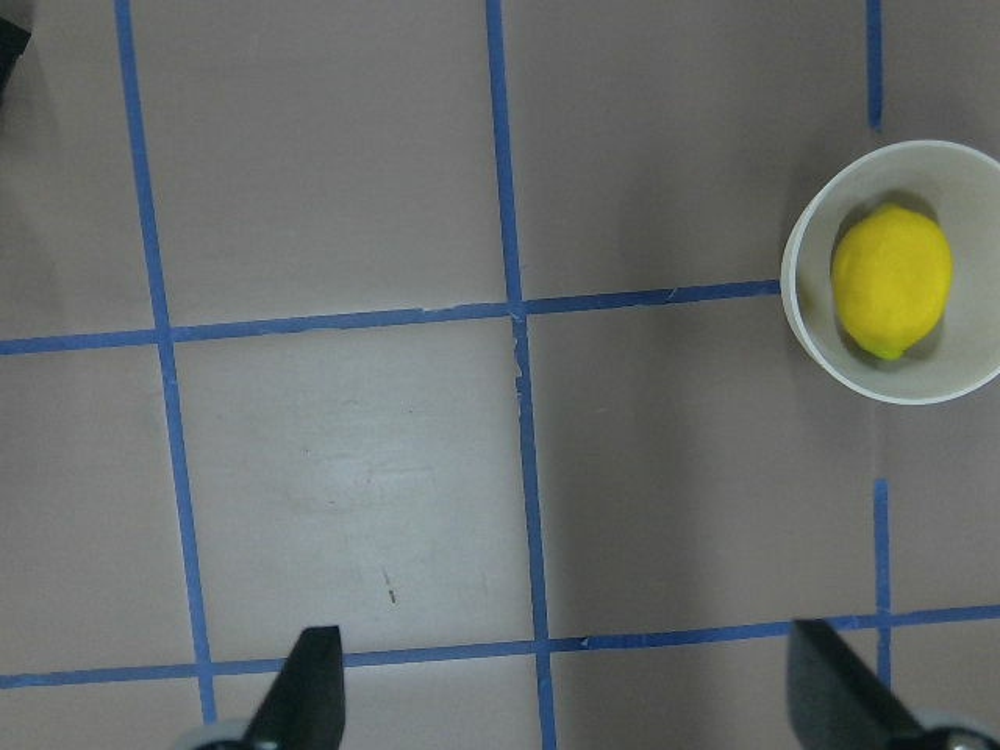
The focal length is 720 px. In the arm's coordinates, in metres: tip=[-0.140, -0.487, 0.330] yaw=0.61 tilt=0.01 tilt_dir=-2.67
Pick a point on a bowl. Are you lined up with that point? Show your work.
Bowl: at (946, 180)
Where the gripper would land: (528, 410)
Gap right in the picture ≈ 0.252 m
Gap up in the picture ≈ 0.145 m
Picture right, in the arm's axes = (cos(yaw), sin(yaw)) = (cos(0.61), sin(0.61)) = (0.820, 0.573)
Picture up, in the arm's axes = (-sin(yaw), cos(yaw)) = (-0.573, 0.820)
Move = gap right × picture right + gap up × picture up = 0.252 × (0.820, 0.573) + 0.145 × (-0.573, 0.820) = (0.124, 0.263) m
Target = tip + move = (-0.140, -0.487) + (0.124, 0.263) = (-0.016, -0.224) m
Length of the move = √(0.124² + 0.263²) = 0.291 m
Lined up (within 0.02 m)? 0.291 ≥ 0.02, so no
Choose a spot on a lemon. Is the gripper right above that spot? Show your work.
Lemon: at (894, 257)
Where the gripper would land: (528, 410)
Gap right in the picture ≈ 0.216 m
Gap up in the picture ≈ 0.098 m
Picture right, in the arm's axes = (cos(yaw), sin(yaw)) = (cos(0.61), sin(0.61)) = (0.820, 0.573)
Picture up, in the arm's axes = (-sin(yaw), cos(yaw)) = (-0.573, 0.820)
Move = gap right × picture right + gap up × picture up = 0.216 × (0.820, 0.573) + 0.098 × (-0.573, 0.820) = (0.121, 0.204) m
Target = tip + move = (-0.140, -0.487) + (0.121, 0.204) = (-0.019, -0.283) m
Length of the move = √(0.121² + 0.204²) = 0.237 m
Lined up (within 0.02 m)? 0.237 ≥ 0.02, so no
